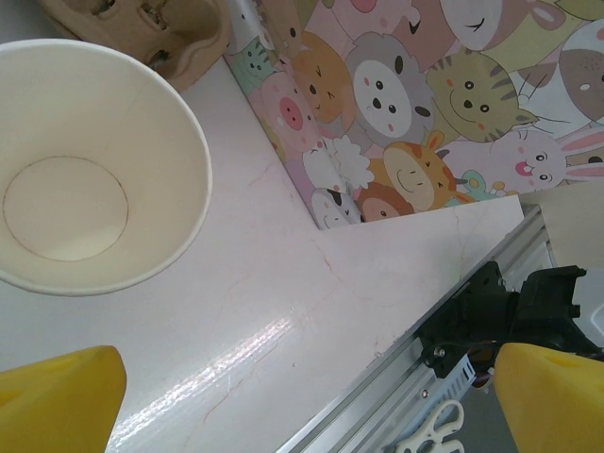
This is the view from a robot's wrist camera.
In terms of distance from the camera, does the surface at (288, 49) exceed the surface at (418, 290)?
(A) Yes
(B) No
(B)
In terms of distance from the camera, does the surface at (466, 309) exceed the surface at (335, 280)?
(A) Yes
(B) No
(A)
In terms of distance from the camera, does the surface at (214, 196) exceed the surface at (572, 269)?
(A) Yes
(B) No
(B)
